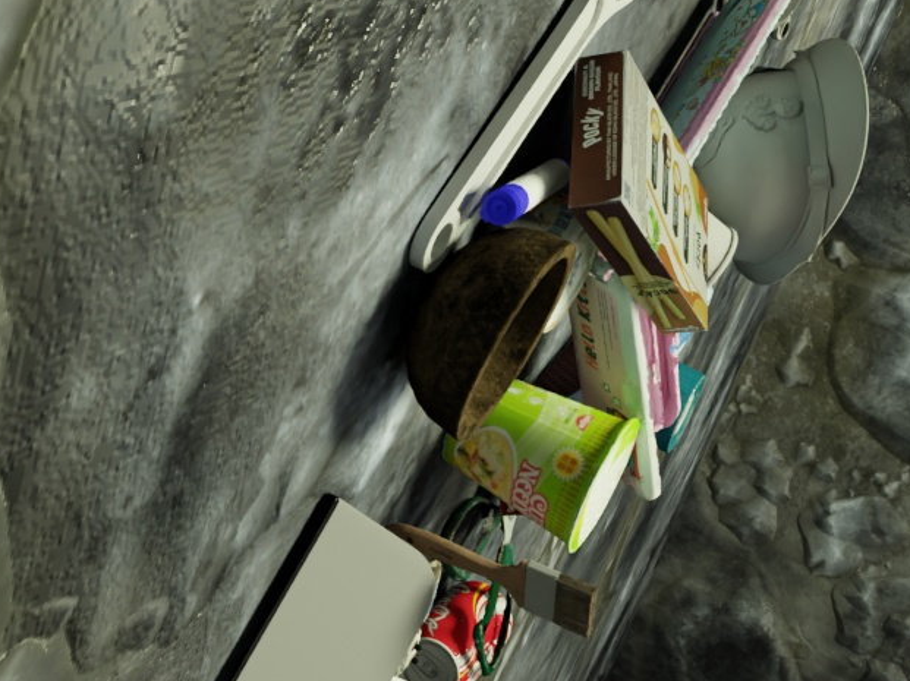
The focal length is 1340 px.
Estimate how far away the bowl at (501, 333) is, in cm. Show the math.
Opposite edges: (546, 232), (446, 433)
True size ≈ 12.0 cm
Apparent size = sqrt((546 - 446)^2 + (433 - 232)^2) = 225 px
Distance = focal length * true size / apparent size = 1340 * 12.0 / 225 = 71.5 cm
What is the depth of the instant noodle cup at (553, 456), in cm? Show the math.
Opposite edges: (445, 436), (591, 533)
True size ≈ 11.7 cm
Apparent size = sqrt((591 - 445)^2 + (533 - 436)^2) = 175 px
Distance = focal length * true size / apparent size = 1340 * 11.7 / 175 = 89.6 cm
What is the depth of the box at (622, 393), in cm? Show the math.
Opposite edges: (623, 284), (638, 492)
True size ≈ 14.7 cm
Apparent size = sqrt((638 - 623)^2 + (492 - 284)^2) = 209 px
Distance = focal length * true size / apparent size = 1340 * 14.7 / 209 = 94.2 cm
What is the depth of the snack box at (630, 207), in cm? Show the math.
Opposite edges: (574, 78), (707, 320)
True size ≈ 17.3 cm
Apparent size = sqrt((707 - 574)^2 + (320 - 78)^2) = 276 px
Distance = focal length * true size / apparent size = 1340 * 17.3 / 276 = 84.0 cm
